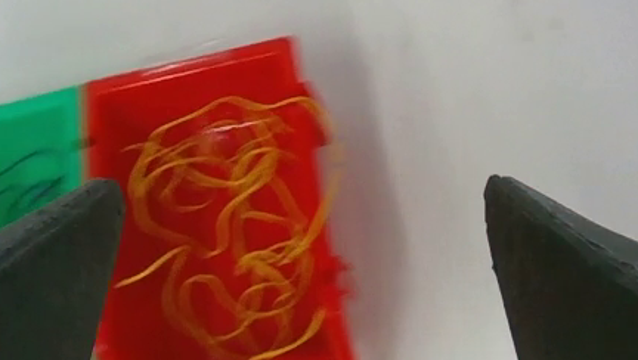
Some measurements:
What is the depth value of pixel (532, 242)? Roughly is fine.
Seen from the camera, pixel (532, 242) lies at a depth of 122 millimetres.
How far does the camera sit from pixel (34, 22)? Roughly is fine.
Measured from the camera, pixel (34, 22) is 455 millimetres away.
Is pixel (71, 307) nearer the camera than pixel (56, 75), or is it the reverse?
Checking pixel (71, 307) against pixel (56, 75), the one with less depth is pixel (71, 307).
